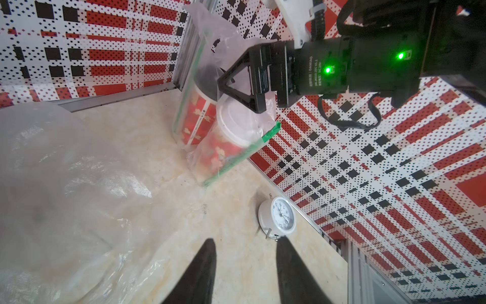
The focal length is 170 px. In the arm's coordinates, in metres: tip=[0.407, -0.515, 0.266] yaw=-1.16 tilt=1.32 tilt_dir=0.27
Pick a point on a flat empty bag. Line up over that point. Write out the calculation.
Flat empty bag: at (65, 184)
Where the gripper would land: below the image
Offset right in the image ~ -0.188 m
Offset up in the image ~ 0.123 m
Image right, in the arm's axes = (cos(yaw), sin(yaw)) = (cos(-1.16), sin(-1.16)) = (0.399, -0.917)
Image up, in the arm's axes = (-sin(yaw), cos(yaw)) = (0.917, 0.399)
Move = offset right * image right + offset up * image up = -0.188 * (0.399, -0.917) + 0.123 * (0.917, 0.399) = (0.038, 0.221) m
New position = tip + move = (0.407, -0.515) + (0.038, 0.221) = (0.445, -0.294) m
Distance to move = sqrt(0.038**2 + 0.221**2) = 0.224 m
Lined up before the move (within 0.02 m)? 0.224 >= 0.02, so no
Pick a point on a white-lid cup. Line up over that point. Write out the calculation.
White-lid cup: at (236, 123)
Where the gripper would land: below the image
Offset right in the image ~ 0.015 m
Offset up in the image ~ 0.187 m
Image right, in the arm's axes = (cos(yaw), sin(yaw)) = (cos(-1.16), sin(-1.16)) = (0.399, -0.917)
Image up, in the arm's axes = (-sin(yaw), cos(yaw)) = (0.917, 0.399)
Move = offset right * image right + offset up * image up = 0.015 * (0.399, -0.917) + 0.187 * (0.917, 0.399) = (0.177, 0.061) m
New position = tip + move = (0.407, -0.515) + (0.177, 0.061) = (0.584, -0.454) m
Distance to move = sqrt(0.177**2 + 0.061**2) = 0.187 m
Lined up before the move (within 0.02 m)? 0.187 >= 0.02, so no
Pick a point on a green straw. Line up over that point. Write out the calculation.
Green straw: at (242, 155)
Where the gripper would land: below the image
Offset right in the image ~ 0.050 m
Offset up in the image ~ 0.180 m
Image right, in the arm's axes = (cos(yaw), sin(yaw)) = (cos(-1.16), sin(-1.16)) = (0.399, -0.917)
Image up, in the arm's axes = (-sin(yaw), cos(yaw)) = (0.917, 0.399)
Move = offset right * image right + offset up * image up = 0.050 * (0.399, -0.917) + 0.180 * (0.917, 0.399) = (0.185, 0.026) m
New position = tip + move = (0.407, -0.515) + (0.185, 0.026) = (0.592, -0.489) m
Distance to move = sqrt(0.185**2 + 0.026**2) = 0.187 m
Lined up before the move (within 0.02 m)? 0.187 >= 0.02, so no
